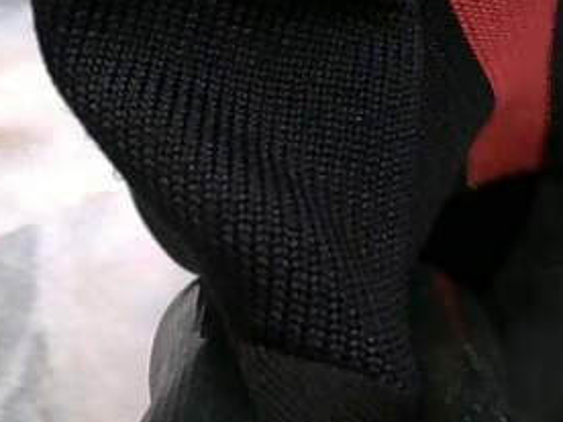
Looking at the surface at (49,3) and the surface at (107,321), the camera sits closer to the surface at (49,3).
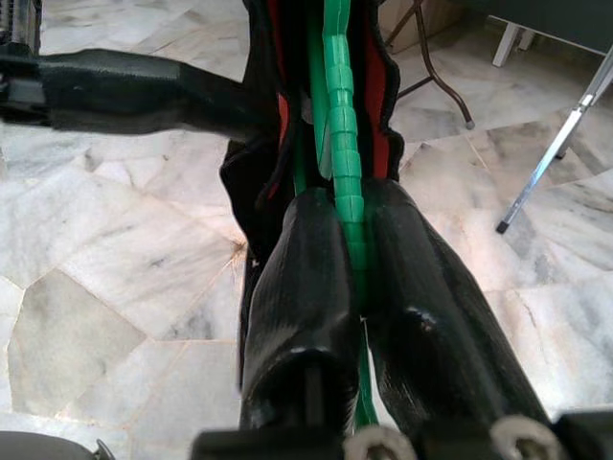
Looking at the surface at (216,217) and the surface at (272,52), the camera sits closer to the surface at (272,52).
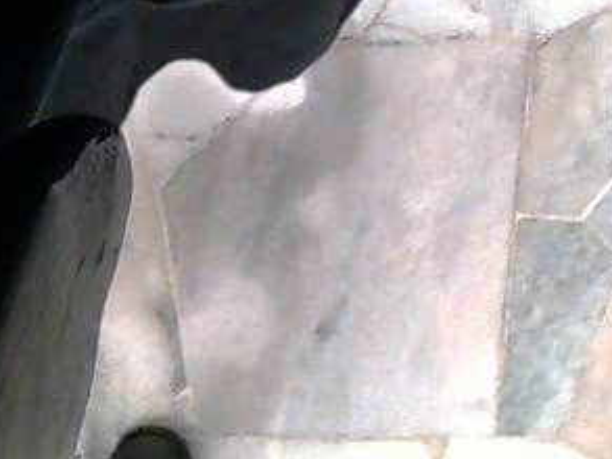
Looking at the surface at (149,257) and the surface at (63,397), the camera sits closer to the surface at (63,397).
